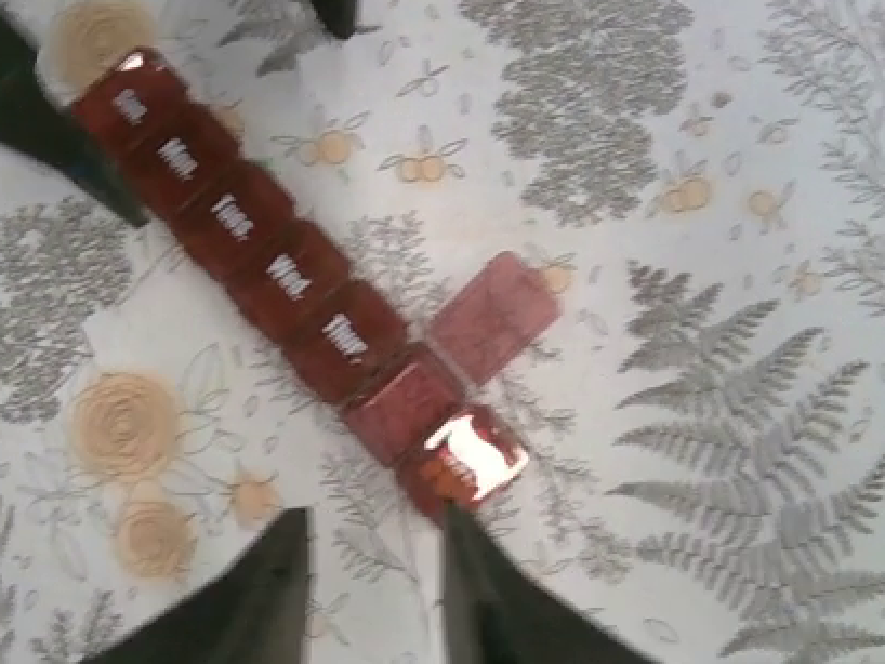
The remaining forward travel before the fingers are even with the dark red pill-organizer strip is 10.6 centimeters.
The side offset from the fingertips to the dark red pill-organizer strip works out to 0.5 centimeters to the right.
